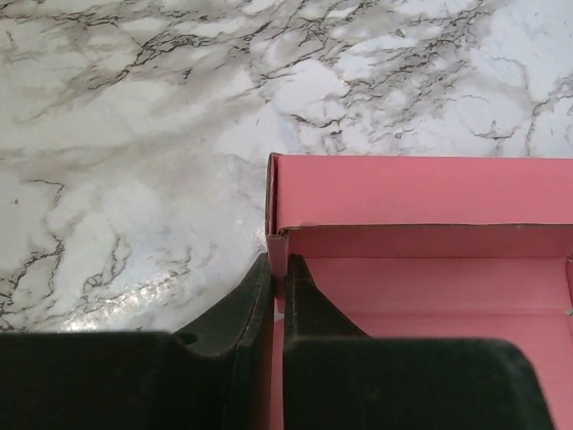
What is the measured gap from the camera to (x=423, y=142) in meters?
0.23

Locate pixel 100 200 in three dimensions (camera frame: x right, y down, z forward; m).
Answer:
(-0.086, -0.007, 0.188)

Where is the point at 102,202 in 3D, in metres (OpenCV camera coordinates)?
(-0.085, -0.006, 0.187)

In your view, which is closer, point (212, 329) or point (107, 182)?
point (212, 329)

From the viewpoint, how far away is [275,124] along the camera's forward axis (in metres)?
0.21

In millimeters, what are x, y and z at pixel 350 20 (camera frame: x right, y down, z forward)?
(39, -117, 239)

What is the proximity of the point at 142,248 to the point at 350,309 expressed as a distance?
0.10 meters

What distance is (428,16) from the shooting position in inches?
9.91

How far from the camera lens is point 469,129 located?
236mm

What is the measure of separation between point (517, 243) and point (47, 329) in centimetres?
20.3

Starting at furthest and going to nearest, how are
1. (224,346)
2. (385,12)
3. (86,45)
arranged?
(385,12)
(86,45)
(224,346)

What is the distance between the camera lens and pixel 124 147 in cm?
19.5

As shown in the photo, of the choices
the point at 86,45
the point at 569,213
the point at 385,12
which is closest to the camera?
the point at 569,213

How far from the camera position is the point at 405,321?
182 mm

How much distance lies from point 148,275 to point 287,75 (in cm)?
12.8

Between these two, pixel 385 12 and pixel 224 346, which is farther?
pixel 385 12

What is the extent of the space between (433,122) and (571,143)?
3.86 inches

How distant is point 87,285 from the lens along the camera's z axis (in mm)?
178

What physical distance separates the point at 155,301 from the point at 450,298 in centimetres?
13.5

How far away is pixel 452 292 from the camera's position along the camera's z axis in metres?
0.18

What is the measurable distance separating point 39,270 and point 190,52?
0.427 ft

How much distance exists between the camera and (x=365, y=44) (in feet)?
0.78

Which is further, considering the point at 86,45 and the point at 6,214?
the point at 86,45
